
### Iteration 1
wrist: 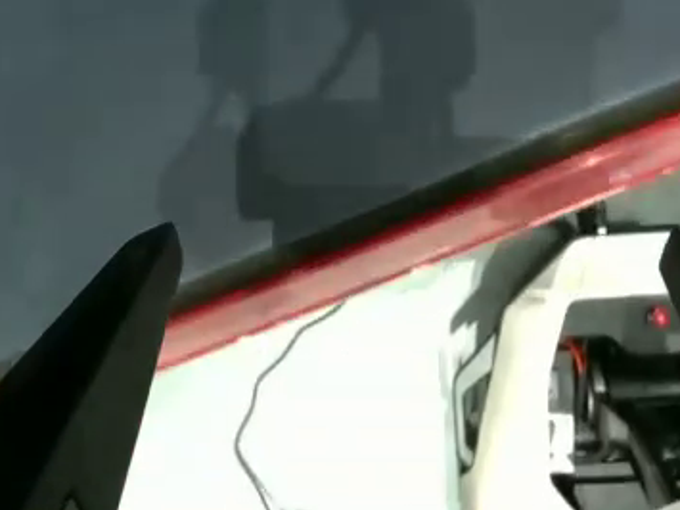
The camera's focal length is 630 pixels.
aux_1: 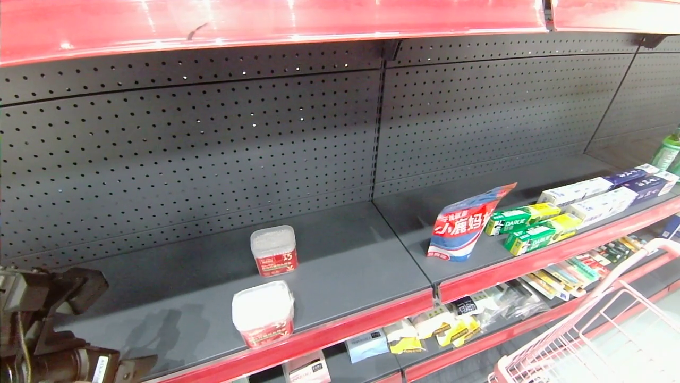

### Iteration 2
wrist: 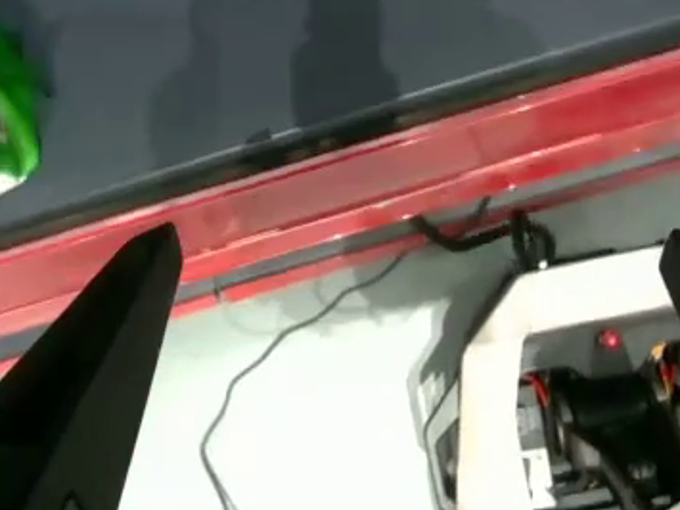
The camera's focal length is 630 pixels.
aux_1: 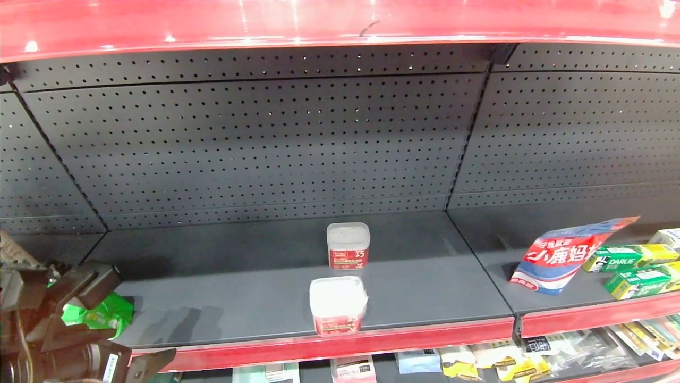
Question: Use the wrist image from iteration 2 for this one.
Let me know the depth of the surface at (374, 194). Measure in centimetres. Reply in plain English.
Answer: Approximately 24.1 centimeters.

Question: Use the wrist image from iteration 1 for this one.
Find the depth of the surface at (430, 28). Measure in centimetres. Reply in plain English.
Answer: Roughly 20.2 centimeters.

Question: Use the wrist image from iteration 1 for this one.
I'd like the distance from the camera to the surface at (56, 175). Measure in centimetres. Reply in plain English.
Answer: Around 22.6 centimeters.

